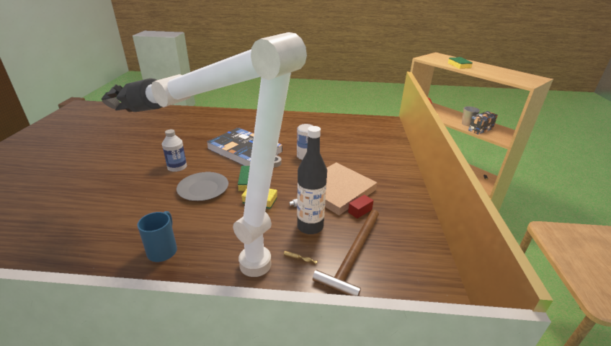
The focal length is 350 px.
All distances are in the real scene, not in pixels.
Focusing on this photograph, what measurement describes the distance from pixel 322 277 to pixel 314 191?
0.209 metres

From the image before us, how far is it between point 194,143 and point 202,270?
0.675 meters

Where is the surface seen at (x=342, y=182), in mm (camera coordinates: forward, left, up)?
(1118, -120, -31)

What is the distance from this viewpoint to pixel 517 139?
161.5 centimetres

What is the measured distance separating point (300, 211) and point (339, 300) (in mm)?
389

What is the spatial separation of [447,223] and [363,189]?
10.39 inches

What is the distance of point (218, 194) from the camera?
42.37 inches

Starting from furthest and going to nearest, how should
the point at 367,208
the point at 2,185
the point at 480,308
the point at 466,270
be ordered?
the point at 2,185 → the point at 367,208 → the point at 466,270 → the point at 480,308

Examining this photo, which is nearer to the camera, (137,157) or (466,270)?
(466,270)

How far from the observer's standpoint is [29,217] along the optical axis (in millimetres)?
988

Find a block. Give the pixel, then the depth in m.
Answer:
(360,206), 1.006 m

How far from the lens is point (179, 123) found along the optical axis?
1536 millimetres

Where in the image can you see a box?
[345, 187]

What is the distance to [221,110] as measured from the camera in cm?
167.0

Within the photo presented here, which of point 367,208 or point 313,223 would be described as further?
point 367,208

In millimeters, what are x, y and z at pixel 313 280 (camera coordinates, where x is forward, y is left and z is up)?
(810, -18, -252)

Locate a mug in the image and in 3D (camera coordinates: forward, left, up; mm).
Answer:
[158, 239], at (824, 349, -158)

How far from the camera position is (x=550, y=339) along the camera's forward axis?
1.427 m

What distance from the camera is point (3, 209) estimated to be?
1.014m

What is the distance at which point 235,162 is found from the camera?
1266 millimetres
